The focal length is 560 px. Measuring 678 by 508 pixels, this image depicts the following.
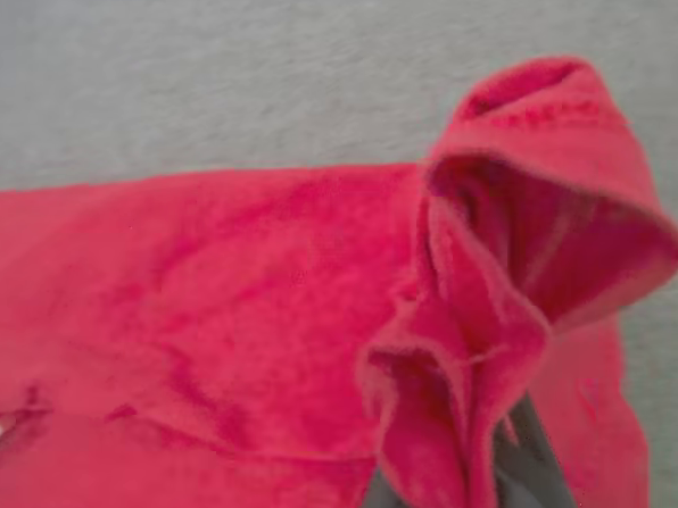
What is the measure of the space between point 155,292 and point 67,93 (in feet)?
0.365

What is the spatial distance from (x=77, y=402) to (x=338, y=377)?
0.275 ft

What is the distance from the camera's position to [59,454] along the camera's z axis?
7.61 inches

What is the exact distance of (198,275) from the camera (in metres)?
0.188

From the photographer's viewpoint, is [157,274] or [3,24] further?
[3,24]

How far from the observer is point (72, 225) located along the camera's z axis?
0.672 ft

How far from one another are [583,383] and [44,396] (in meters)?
0.166

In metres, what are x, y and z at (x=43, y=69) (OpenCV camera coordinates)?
(-0.122, -0.077, 0.262)

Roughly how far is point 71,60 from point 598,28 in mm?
213

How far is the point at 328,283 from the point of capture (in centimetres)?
17.6

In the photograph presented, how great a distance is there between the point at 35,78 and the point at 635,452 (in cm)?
27.2

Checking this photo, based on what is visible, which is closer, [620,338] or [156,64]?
[620,338]

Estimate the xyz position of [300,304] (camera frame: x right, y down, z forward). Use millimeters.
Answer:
(-11, 15, 177)

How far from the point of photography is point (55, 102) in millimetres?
253

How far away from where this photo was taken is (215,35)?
240 millimetres

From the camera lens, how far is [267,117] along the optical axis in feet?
0.716

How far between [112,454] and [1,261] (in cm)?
7.5

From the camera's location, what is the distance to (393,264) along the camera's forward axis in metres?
0.171

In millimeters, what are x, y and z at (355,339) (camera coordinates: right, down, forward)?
(5, 26, 169)

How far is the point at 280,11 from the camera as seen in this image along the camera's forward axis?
234 mm
